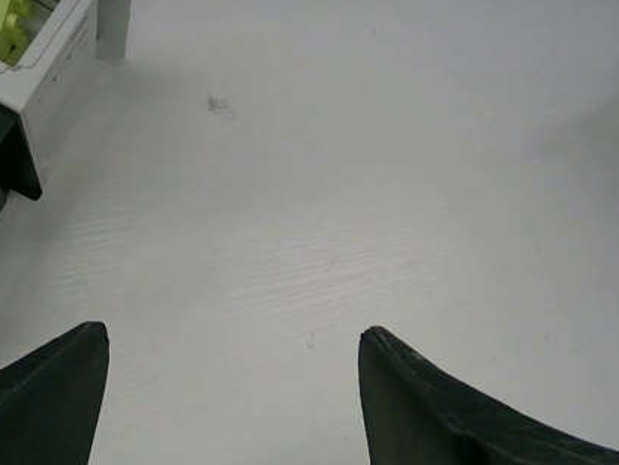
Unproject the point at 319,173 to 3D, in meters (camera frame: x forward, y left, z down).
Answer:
(0.425, -0.007, -0.042)

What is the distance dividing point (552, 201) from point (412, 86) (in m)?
0.147

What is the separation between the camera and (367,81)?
45.3 cm

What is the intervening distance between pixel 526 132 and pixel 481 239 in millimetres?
101

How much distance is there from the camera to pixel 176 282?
37.4 centimetres

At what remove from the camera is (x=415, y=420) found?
97 millimetres

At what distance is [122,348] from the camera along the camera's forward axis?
355mm

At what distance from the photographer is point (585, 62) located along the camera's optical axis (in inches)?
20.90

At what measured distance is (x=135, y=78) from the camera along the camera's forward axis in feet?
1.283

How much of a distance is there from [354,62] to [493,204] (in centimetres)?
15.3

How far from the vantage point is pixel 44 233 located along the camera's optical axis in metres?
0.352

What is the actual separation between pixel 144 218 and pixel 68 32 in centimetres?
14.6

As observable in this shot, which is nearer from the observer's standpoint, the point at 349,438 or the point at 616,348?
the point at 349,438

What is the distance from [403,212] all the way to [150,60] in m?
0.209

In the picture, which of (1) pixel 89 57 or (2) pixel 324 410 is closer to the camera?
(1) pixel 89 57

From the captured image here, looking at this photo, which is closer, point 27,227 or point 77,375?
point 77,375

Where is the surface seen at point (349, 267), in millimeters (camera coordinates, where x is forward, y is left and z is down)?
(419, -28, 25)

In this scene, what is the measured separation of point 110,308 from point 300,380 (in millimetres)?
134

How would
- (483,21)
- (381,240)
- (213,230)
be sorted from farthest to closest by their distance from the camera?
(483,21) > (381,240) > (213,230)

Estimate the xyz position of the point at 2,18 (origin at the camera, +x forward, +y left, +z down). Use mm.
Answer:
(291, 157, -110)

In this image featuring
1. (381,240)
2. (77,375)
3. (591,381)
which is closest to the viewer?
(77,375)

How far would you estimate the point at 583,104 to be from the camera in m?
0.521

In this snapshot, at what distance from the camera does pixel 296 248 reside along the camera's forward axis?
1.337 ft
